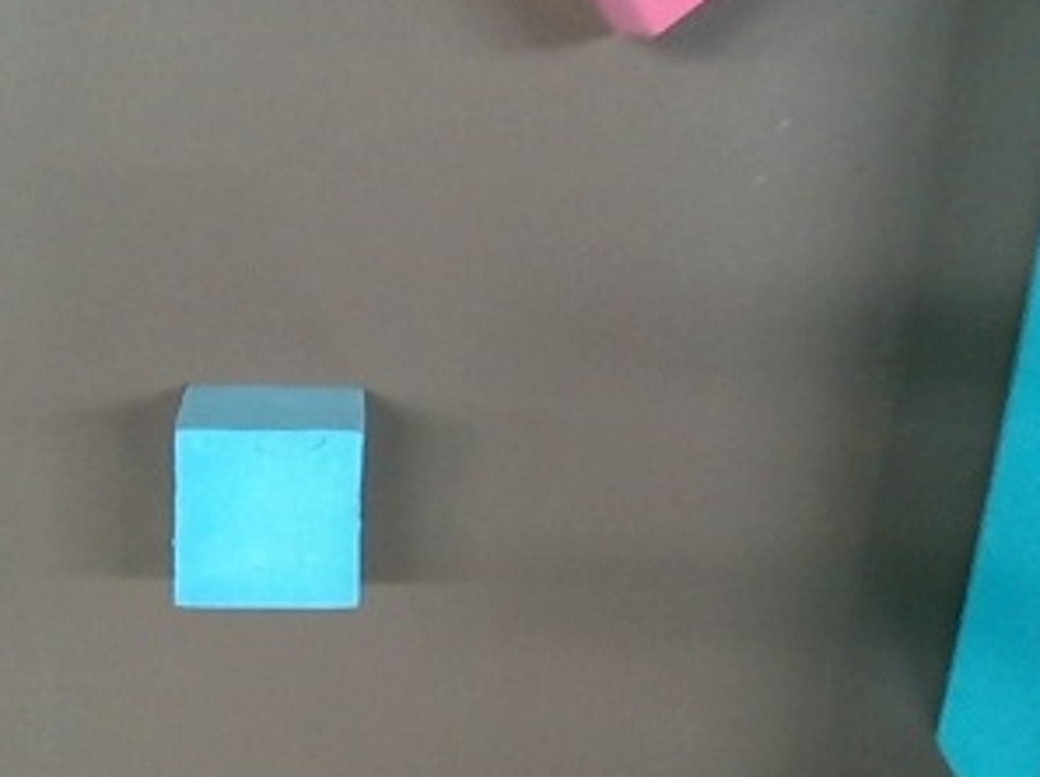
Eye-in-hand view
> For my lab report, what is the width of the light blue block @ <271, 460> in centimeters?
5.7 centimeters
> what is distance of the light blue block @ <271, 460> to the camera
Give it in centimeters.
42.4 centimeters
